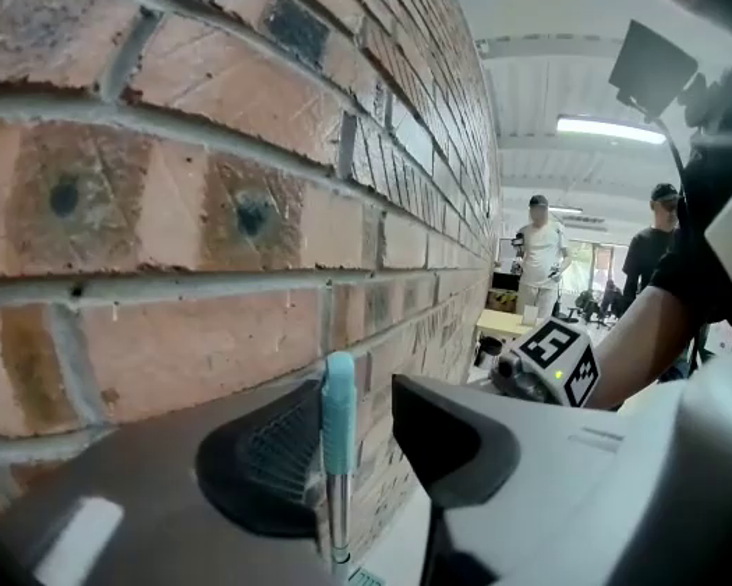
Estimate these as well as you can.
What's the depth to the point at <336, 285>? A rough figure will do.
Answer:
Approximately 138 mm
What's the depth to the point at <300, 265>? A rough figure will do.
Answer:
Approximately 110 mm
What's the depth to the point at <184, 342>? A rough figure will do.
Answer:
Approximately 68 mm
